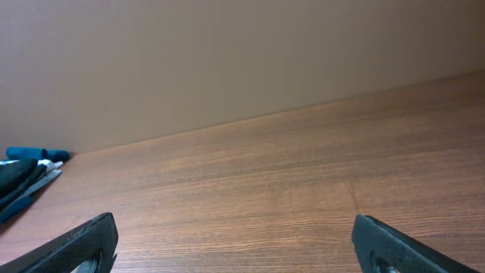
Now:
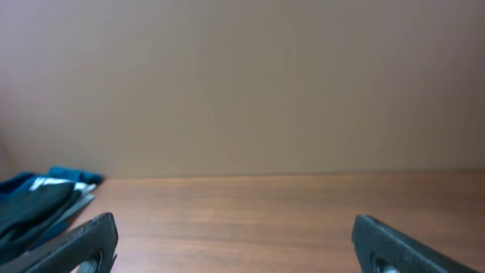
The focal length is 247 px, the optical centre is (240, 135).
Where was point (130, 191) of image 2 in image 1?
[100, 159]
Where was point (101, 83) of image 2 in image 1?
[45, 42]
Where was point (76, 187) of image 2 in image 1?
[39, 163]
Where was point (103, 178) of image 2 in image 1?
[70, 155]
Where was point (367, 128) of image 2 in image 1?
[331, 51]
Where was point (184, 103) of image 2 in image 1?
[140, 52]
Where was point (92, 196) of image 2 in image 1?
[60, 171]
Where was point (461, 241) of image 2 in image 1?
[426, 134]
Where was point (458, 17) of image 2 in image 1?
out of view
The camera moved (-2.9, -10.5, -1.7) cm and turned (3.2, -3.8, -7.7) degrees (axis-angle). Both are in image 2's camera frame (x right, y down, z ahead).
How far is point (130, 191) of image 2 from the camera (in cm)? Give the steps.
Same point in image 1: (100, 159)
Lens distortion: small
Without the rotation = (100, 159) rotated by (-3.2, 3.8, 7.7) degrees = (117, 155)
Shift in y = 155 - 191 = -36 px
Pixels from centre = 155 - 135 = 20 px
Depth = (focal length * move down - pixels from centre * move ahead) / shift = (247 * (-10.5) - 20 * (-1.7)) / (-36) = (-2593.5 - (-34)) / (-36) = -2559.5 / (-36) = 71.1 cm
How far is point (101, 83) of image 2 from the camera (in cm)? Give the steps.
Same point in image 1: (45, 42)
Lens distortion: small
Without the rotation = (45, 42) rotated by (-3.2, 3.8, 7.7) degrees = (86, 39)
Shift in y = 39 - 83 = -44 px
Pixels from centre = 39 - 135 = -96 px
Depth = (focal length * move down - pixels from centre * move ahead) / shift = (247 * (-10.5) - (-96) * (-1.7)) / (-44) = (-2593.5 - 163.2) / (-44) = -2756.7 / (-44) = 62.7 cm
